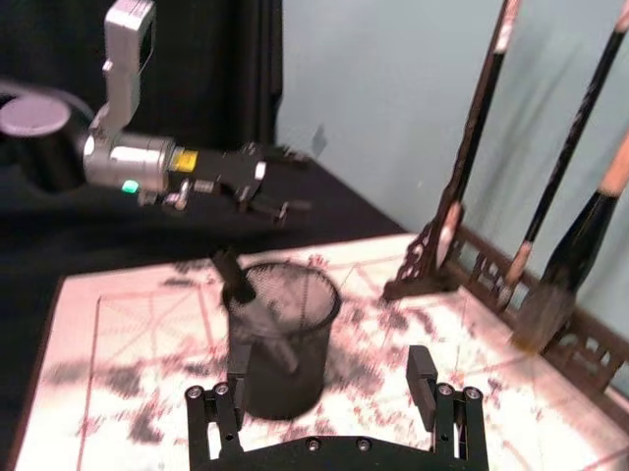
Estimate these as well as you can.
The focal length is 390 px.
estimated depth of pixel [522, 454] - 299 mm
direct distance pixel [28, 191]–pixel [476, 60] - 695 mm
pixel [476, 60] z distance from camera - 488 mm
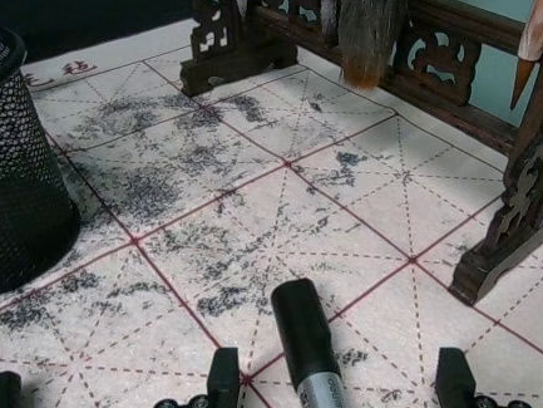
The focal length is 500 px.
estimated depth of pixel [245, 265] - 248 mm
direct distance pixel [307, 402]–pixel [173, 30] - 399 mm
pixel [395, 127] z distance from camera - 339 mm
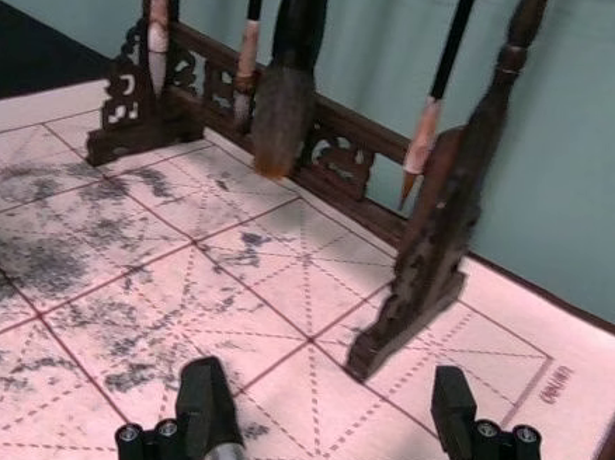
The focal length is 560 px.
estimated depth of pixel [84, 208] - 366 mm
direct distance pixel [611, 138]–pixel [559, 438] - 175 mm
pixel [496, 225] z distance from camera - 390 mm
